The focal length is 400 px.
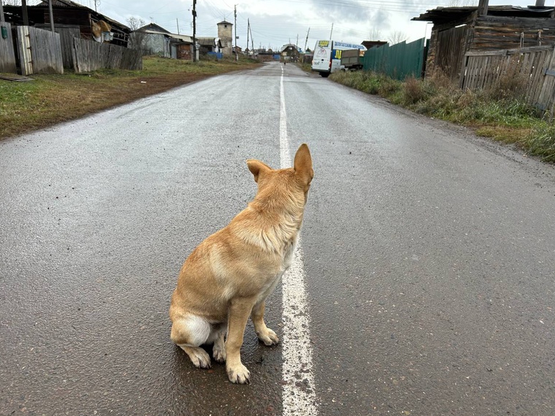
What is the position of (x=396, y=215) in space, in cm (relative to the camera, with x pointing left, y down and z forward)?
(-138, 9, 465)

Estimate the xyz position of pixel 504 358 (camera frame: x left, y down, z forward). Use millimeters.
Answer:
(-1388, 920, 2440)

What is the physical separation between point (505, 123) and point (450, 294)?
31.0 feet

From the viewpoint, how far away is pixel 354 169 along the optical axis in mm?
6502

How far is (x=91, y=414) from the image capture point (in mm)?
1944

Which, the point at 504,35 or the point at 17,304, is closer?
the point at 17,304

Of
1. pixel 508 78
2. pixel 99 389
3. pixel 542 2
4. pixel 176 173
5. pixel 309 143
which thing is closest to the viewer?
pixel 99 389

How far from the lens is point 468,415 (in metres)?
2.02

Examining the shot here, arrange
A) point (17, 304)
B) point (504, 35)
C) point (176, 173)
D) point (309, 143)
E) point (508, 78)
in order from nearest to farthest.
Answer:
1. point (17, 304)
2. point (176, 173)
3. point (309, 143)
4. point (508, 78)
5. point (504, 35)

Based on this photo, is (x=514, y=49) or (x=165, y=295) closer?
(x=165, y=295)

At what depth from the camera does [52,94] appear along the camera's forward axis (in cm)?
1295

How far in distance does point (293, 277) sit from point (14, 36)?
1869 cm

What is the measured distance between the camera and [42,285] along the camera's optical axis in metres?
3.01

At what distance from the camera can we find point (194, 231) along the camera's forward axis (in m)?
4.03

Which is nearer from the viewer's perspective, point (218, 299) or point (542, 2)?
point (218, 299)

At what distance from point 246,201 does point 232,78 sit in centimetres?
2631

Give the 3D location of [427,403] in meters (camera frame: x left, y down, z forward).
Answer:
(-0.79, 1.03, 2.09)

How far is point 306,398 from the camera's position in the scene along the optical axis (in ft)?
6.91

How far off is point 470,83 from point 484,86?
1119mm

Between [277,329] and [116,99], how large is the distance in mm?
13483

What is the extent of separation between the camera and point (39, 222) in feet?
13.5

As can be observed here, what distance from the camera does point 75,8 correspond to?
28624 millimetres

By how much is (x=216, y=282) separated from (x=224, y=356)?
53cm
